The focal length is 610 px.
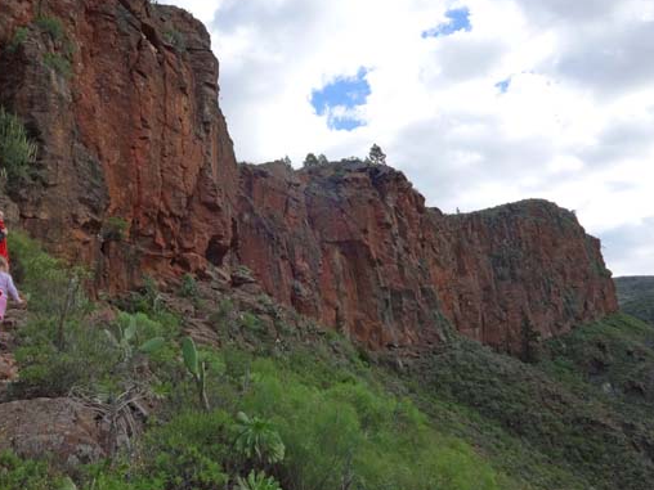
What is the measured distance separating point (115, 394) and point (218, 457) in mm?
1219

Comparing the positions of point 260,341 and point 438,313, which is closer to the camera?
point 260,341

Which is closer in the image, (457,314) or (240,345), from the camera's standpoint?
(240,345)

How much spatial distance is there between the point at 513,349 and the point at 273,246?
3372 centimetres

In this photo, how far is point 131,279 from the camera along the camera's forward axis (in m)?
18.1

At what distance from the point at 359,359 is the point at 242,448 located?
2804 centimetres

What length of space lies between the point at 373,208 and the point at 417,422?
34.7 meters

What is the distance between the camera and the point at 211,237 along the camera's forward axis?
2387 centimetres

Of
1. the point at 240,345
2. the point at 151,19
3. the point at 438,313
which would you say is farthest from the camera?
the point at 438,313

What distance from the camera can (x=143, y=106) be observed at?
20.1m

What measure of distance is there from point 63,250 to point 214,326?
5346 millimetres

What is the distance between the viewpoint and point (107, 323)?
9746 mm

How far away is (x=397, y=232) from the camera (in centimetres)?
4893

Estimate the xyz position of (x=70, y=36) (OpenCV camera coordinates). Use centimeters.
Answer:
(-746, -606, 1707)

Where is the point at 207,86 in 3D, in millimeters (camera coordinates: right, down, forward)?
(-5126, -6814, 25682)

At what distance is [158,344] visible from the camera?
756cm

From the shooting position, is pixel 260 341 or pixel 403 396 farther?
pixel 403 396

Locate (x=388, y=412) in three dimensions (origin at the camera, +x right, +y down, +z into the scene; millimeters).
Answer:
(1114, 3076, 11375)

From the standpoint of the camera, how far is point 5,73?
47.7 feet

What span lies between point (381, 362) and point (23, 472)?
124ft

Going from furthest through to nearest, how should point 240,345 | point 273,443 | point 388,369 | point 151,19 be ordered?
point 388,369
point 151,19
point 240,345
point 273,443

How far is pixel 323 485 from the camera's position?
718cm

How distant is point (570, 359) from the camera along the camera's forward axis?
60464 mm
